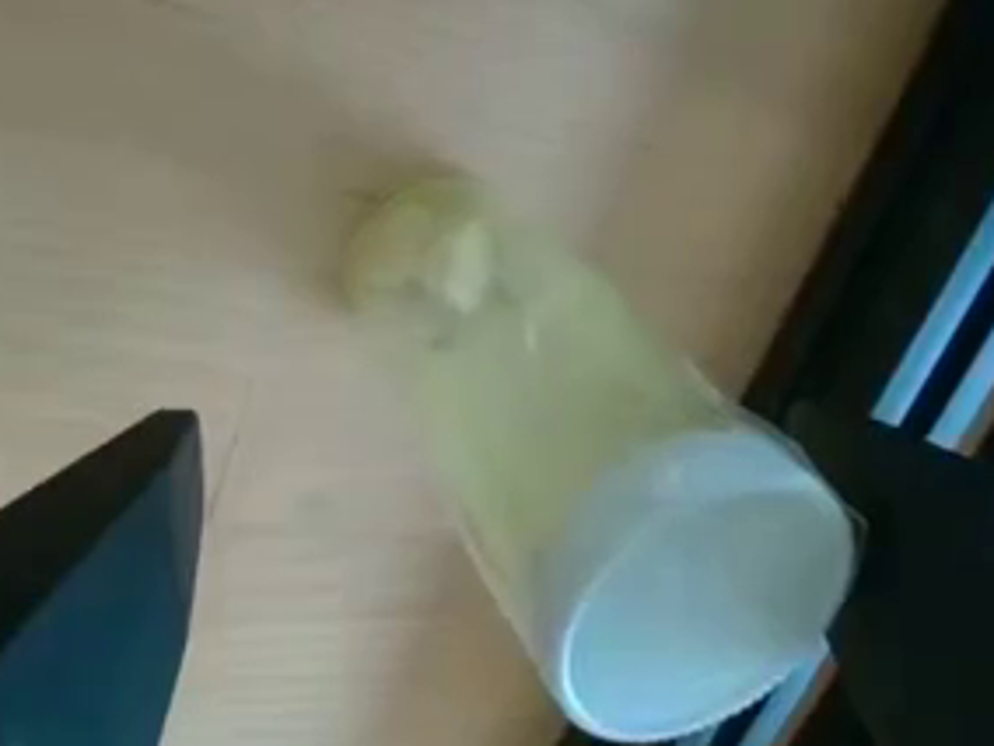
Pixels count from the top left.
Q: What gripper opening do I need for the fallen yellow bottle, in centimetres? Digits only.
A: 2.5
